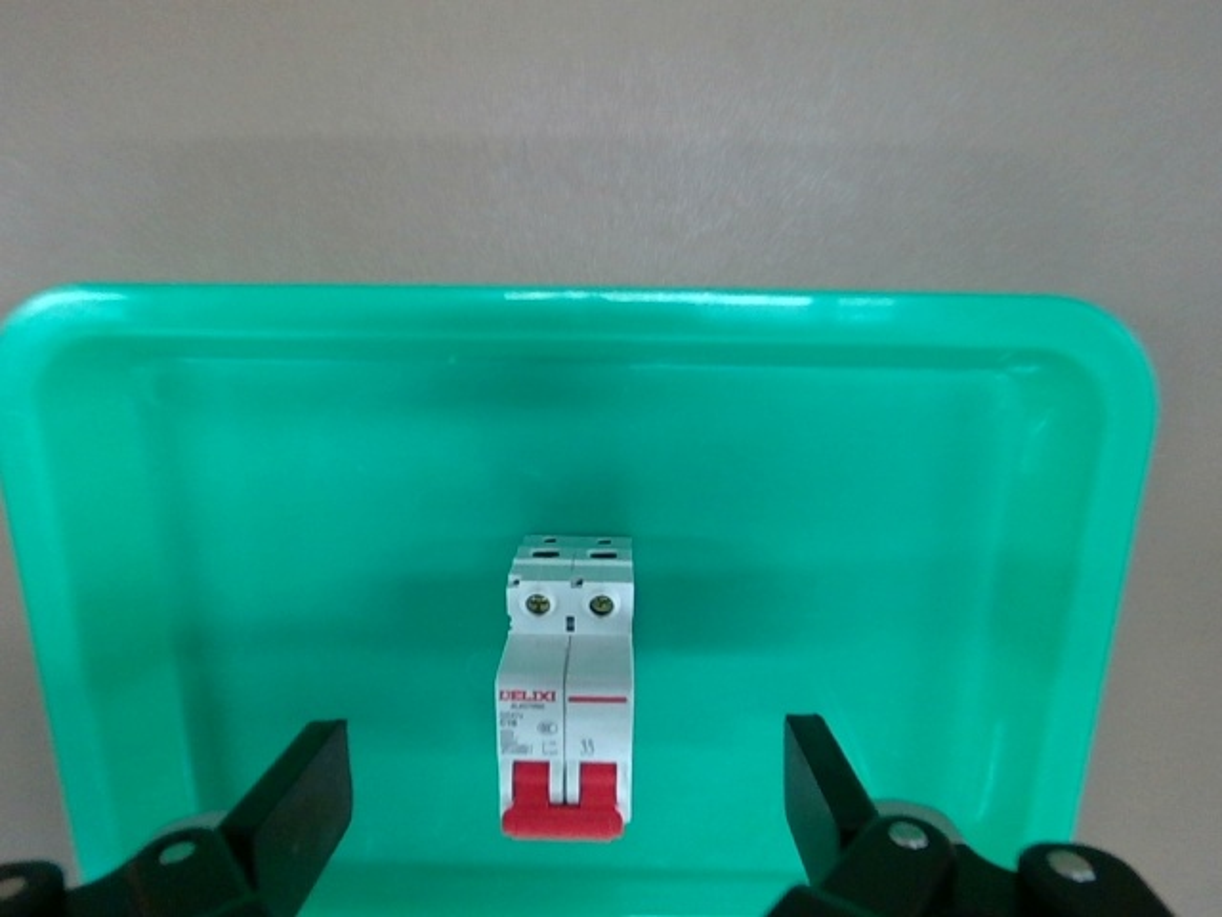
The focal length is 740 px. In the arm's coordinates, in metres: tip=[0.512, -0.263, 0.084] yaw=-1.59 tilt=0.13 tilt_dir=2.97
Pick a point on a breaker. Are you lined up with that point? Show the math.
Breaker: at (568, 669)
Going straight down, the gripper lands at: (574, 668)
Gap right in the picture ~ -0.002 m
Gap up in the picture ~ -0.001 m
Picture right, in the arm's axes = (cos(yaw), sin(yaw)) = (cos(-1.59), sin(-1.59)) = (-0.019, -1.000)
Picture up, in the arm's axes = (-sin(yaw), cos(yaw)) = (1.000, -0.019)
Move = gap right * picture right + gap up * picture up = -0.002 * (-0.019, -1.000) + (-0.001) * (1.000, -0.019) = (-0.001, 0.002) m
New position = tip + move = (0.512, -0.263) + (-0.001, 0.002) = (0.511, -0.261) m
Length of the move = sqrt((-0.001)**2 + 0.002**2) = 0.002 m
Lined up (within 0.02 m)? 0.002 < 0.02, so yes
